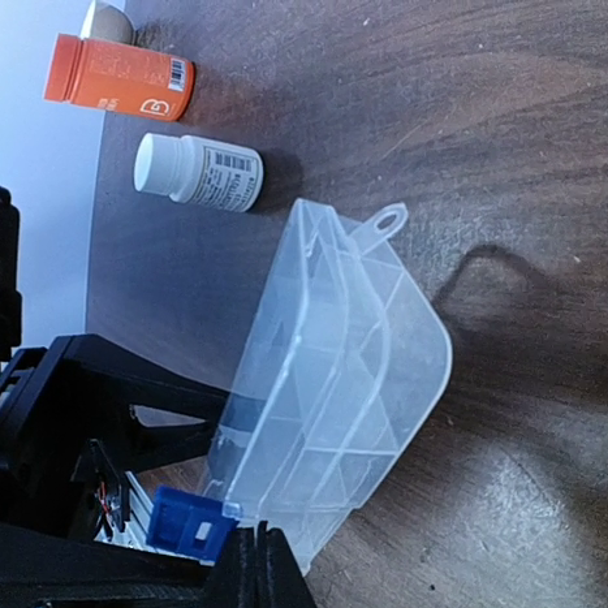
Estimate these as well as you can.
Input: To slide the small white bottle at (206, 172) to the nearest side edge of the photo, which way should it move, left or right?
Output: left
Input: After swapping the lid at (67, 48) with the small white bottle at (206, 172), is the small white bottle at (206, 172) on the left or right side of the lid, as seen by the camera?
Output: left
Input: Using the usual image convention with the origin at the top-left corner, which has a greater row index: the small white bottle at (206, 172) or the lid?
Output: the small white bottle
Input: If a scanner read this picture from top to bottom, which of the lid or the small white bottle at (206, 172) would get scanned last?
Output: the small white bottle
